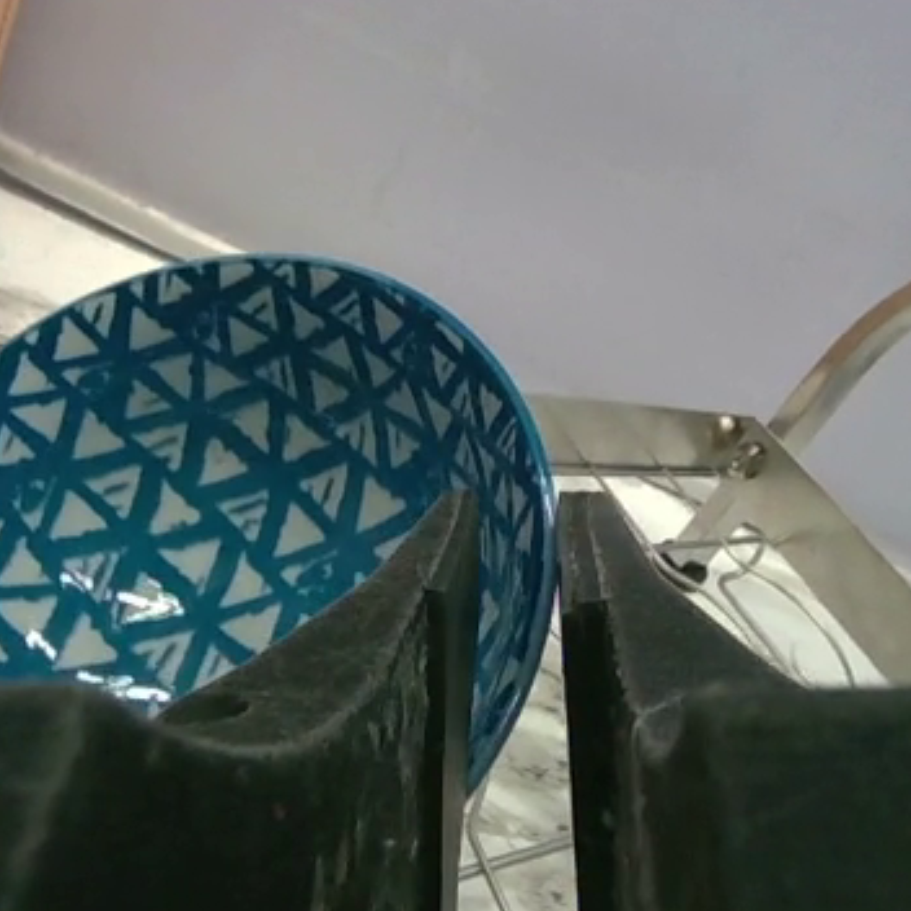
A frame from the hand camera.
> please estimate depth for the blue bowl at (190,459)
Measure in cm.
Approximately 19.1 cm
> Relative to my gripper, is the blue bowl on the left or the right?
Left
